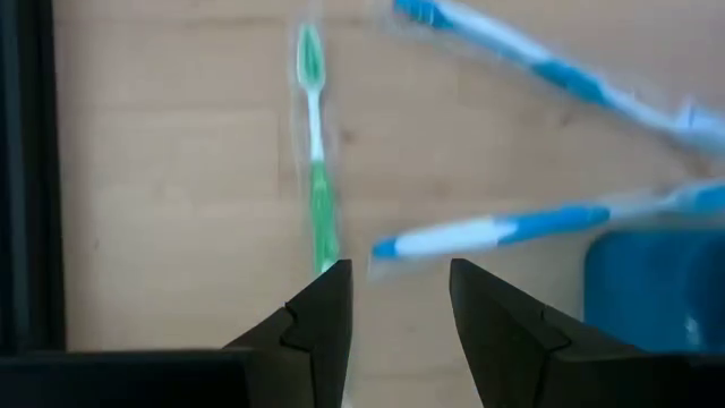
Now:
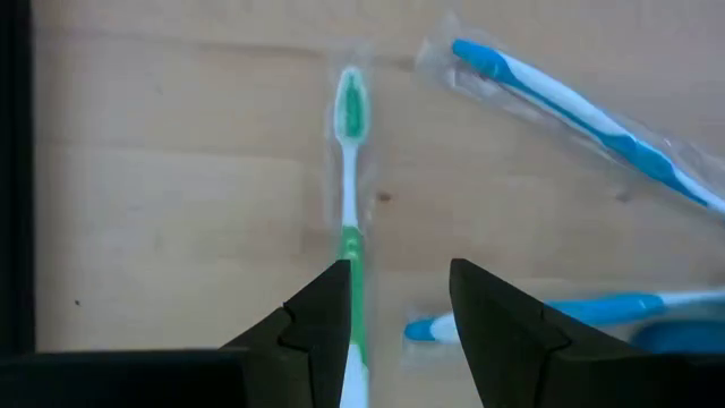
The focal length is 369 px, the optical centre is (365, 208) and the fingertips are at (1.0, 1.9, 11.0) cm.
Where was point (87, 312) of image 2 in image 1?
[106, 256]
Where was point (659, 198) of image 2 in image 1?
[598, 119]
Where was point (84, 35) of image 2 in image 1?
[95, 23]
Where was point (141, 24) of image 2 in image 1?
[137, 9]
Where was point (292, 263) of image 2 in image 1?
[270, 199]
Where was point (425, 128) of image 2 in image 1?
[376, 74]
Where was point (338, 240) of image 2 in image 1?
[308, 177]
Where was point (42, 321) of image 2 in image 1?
[71, 266]
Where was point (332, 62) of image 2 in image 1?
[290, 25]
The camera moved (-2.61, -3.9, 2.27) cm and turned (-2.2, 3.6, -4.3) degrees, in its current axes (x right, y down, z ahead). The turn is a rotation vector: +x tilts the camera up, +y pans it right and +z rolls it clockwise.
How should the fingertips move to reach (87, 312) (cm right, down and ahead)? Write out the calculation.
In image 1: (106, 256)
Lens distortion: small
Corrected for the turn = (106, 256) rotated by (2.2, -3.6, 4.3) degrees = (68, 222)
Shift in y = 222 − 312 = -90 px
Pixels from centre = 222 − 208 = 14 px
Depth = (focal length × move down − pixels from centre × move ahead) / shift = (369 × (-3.9) − 14 × 2.27) / (-90) = (-1439.1 − 31.78) / (-90) = -1470.88 / (-90) = 16.3 cm
Right of the camera ≈ -12.5 cm
Down from the camera ≈ 4.7 cm
Offset = (right, down, depth) − fingertips = (-12.5, 4.7, 16.3) − (1.0, 1.9, 11.0) = (-13.5, 2.8, 5.3) cm
Is that point where the fingertips would close? no
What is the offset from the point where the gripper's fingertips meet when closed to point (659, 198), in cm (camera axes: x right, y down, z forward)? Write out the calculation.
In image 1: (598, 119)
Lens distortion: small
Corrected for the turn = (598, 119) rotated by (2.2, -3.6, 4.3) degrees = (575, 124)
Shift in x = 575 − 659 = -84 px
Pixels from centre = 575 − 365 = 210 px
Depth = (focal length × move right − pixels from centre × move ahead) / shift = (369 × (-2.61) − 210 × 2.27) / (-84) = (-963.09 − 476.7) / (-84) = -1439.79 / (-84) = 17.1 cm
Right of the camera ≈ 13.8 cm
Down from the camera ≈ -0.4 cm
Offset = (right, down, depth) − fingertips = (13.8, -0.4, 17.1) − (1.0, 1.9, 11.0) = (12.8, -2.3, 6.1) cm
Is that point where the fingertips would close? no
